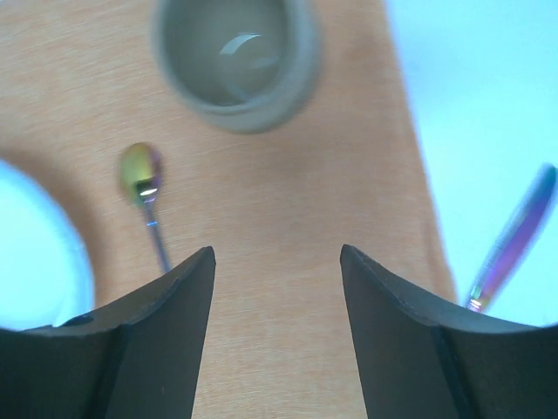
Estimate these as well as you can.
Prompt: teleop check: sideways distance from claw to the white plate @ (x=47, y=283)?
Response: Left by 0.217 m

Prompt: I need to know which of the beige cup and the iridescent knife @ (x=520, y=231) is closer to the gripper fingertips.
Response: The beige cup

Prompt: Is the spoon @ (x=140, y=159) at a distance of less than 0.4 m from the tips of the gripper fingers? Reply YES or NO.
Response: YES

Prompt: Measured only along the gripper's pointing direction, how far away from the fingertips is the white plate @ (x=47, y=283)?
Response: Approximately 0.069 m

